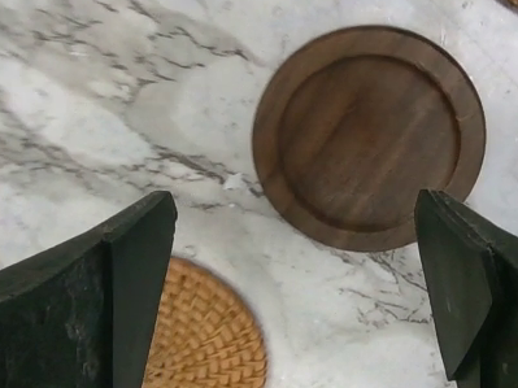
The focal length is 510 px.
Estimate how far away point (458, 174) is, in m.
0.20
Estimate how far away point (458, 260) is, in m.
0.11
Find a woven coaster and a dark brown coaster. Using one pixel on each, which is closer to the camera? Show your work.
Woven coaster: pixel (204, 380), depth ≈ 22.6 cm
Dark brown coaster: pixel (369, 120), depth ≈ 19.4 cm
Depths: 19.4 < 22.6
Closer to the camera: dark brown coaster
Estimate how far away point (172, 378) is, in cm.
22.6
